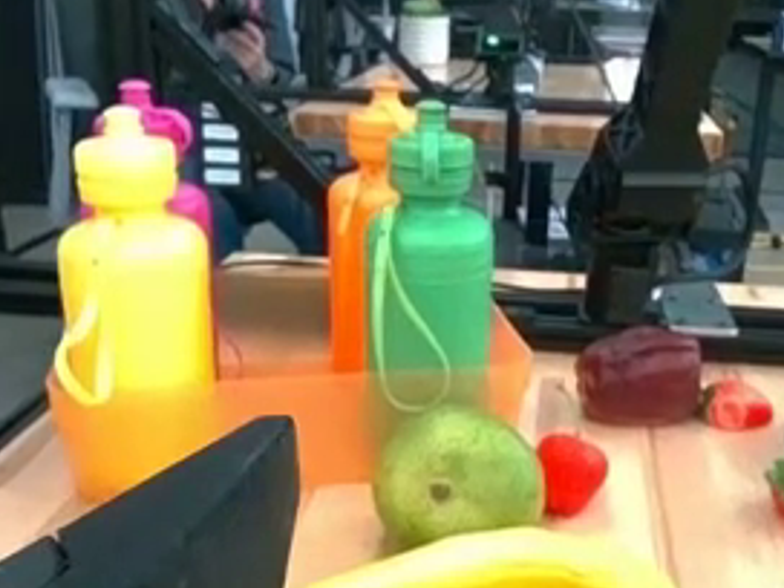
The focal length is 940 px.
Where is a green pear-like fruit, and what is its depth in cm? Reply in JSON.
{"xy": [459, 485], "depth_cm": 42.1}
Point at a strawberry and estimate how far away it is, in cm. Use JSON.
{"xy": [575, 465], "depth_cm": 49.0}
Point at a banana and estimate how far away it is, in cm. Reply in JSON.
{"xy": [505, 572], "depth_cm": 39.7}
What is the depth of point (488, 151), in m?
1.65
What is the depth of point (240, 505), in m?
0.09
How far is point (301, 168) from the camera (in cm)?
66.7
